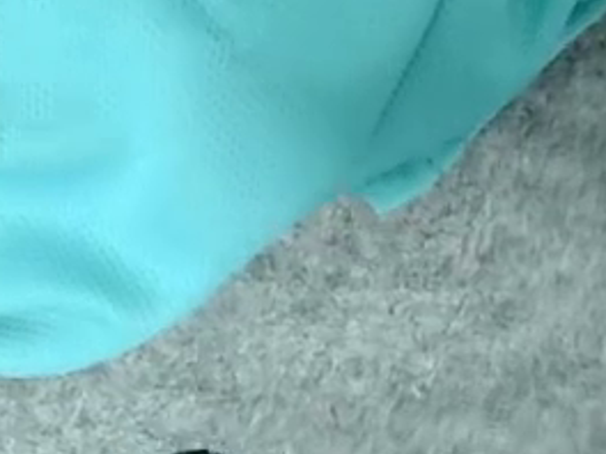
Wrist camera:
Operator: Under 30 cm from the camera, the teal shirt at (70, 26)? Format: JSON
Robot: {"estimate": true}
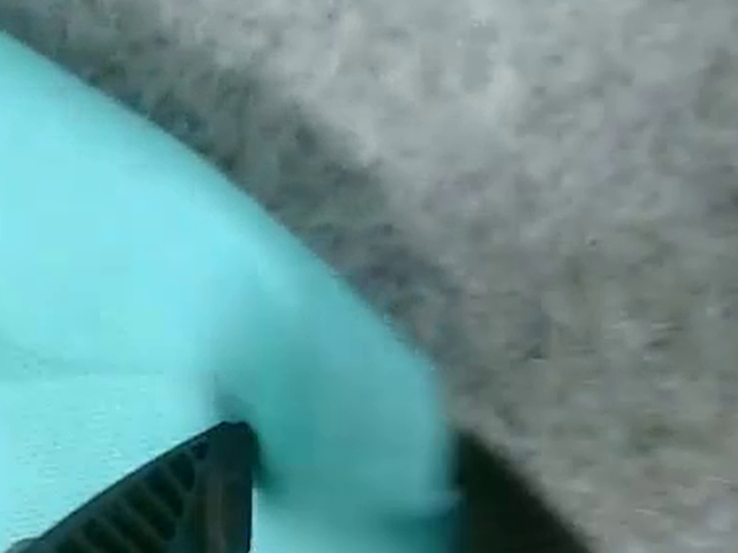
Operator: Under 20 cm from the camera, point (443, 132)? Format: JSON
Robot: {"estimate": true}
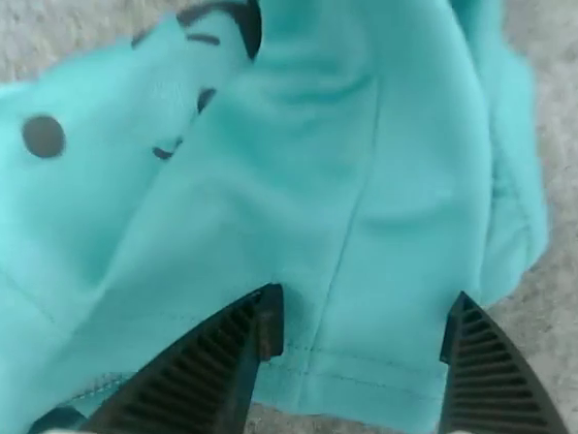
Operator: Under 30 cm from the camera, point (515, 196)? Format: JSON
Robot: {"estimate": true}
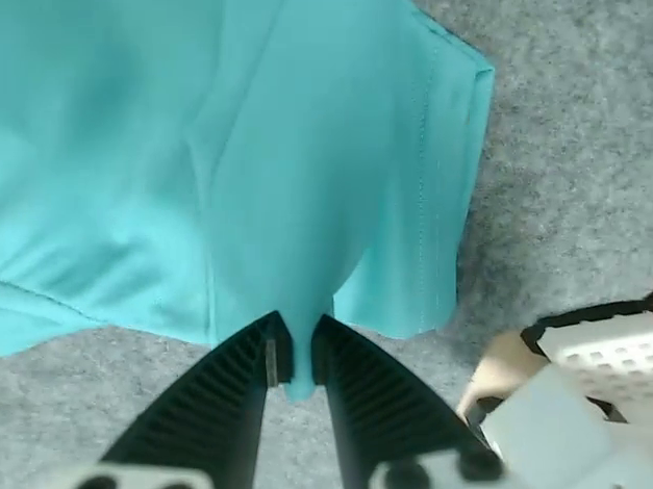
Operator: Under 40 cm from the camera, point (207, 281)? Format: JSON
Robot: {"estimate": true}
